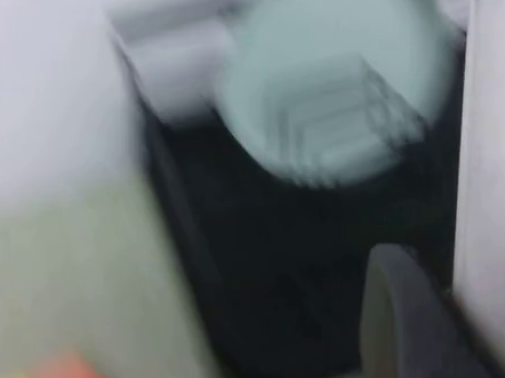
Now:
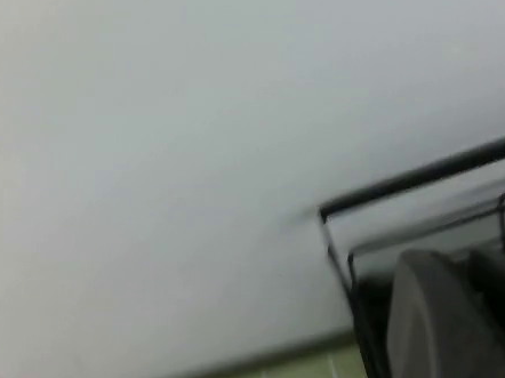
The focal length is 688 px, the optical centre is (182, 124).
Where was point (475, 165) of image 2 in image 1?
[218, 7]
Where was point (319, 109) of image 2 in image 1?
out of view
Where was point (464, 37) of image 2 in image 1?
out of view
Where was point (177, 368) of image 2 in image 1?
out of view
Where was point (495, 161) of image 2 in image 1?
[230, 7]
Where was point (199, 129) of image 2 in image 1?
out of view
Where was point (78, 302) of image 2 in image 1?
out of view
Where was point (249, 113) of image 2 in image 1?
out of view
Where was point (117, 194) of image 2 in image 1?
out of view
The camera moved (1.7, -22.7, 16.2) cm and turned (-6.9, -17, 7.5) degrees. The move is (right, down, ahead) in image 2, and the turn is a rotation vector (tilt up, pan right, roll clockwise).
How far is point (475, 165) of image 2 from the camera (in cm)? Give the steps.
In image 1: (218, 7)
Lens distortion: small
Corrected for the turn = (218, 7) rotated by (6.9, 17, -7.5) degrees = (413, -109)
Disparity in y = -109 - 165 = -274 px
Pixels from centre = -109 - 124 = -233 px
Depth = (focal length * move down - pixels from centre * move ahead) / disparity = (688 * (-22.7) - (-233) * 16.2) / (-274) = (-15617.6 - (-3774.6)) / (-274) = -11843 / (-274) = 43.2 cm
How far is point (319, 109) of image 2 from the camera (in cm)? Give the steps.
In image 1: out of view, so can't triangulate
Estimated depth: about 39.0 cm
